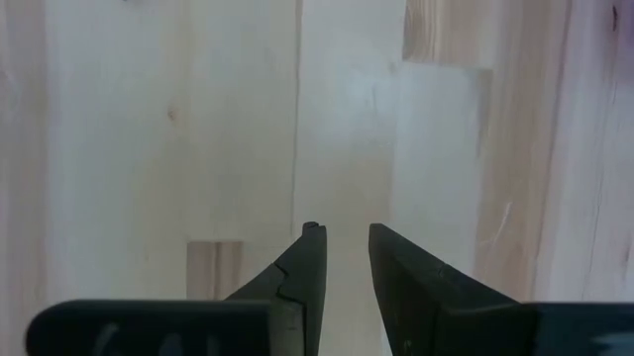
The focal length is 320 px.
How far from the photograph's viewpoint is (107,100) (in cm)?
12.2

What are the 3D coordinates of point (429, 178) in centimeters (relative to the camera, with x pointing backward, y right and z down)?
(-14.5, 5.0, -0.1)

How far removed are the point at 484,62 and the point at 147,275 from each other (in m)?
0.17

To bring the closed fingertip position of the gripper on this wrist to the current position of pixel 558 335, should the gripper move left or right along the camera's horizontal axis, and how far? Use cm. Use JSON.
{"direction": "right", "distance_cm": 1.6}

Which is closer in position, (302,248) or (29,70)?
(302,248)

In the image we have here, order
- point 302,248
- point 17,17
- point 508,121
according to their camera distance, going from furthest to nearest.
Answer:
point 508,121 → point 17,17 → point 302,248

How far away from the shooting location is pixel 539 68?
0.15m

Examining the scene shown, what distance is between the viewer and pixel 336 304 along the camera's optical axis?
5.73 inches

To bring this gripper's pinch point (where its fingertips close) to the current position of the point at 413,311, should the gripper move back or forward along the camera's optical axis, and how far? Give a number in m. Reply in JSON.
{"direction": "back", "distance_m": 0.039}

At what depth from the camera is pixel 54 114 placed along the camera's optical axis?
4.74 inches

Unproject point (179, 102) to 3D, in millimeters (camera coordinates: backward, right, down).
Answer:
(-126, -55, -31)

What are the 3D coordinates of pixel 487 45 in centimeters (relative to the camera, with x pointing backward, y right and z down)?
(-14.2, 7.5, -6.0)

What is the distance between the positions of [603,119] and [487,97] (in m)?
0.06

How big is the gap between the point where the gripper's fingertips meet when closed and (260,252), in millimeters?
47

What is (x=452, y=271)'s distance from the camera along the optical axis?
7.1 centimetres

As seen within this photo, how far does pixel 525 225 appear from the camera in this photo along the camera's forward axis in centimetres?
15.5

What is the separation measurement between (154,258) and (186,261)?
1.3cm

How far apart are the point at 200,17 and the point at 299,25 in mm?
38

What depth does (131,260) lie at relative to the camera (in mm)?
131

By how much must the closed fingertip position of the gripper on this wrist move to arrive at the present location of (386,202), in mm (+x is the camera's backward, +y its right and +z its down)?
(-34, 20, -9)

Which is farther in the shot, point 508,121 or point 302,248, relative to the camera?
point 508,121

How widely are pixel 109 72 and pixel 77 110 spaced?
1.9cm

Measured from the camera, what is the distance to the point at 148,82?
0.12m

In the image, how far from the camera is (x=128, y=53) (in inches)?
4.78

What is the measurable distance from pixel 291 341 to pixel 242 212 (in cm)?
9.5

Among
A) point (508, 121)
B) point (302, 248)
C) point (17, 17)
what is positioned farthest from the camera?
point (508, 121)

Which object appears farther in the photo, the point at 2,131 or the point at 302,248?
the point at 2,131
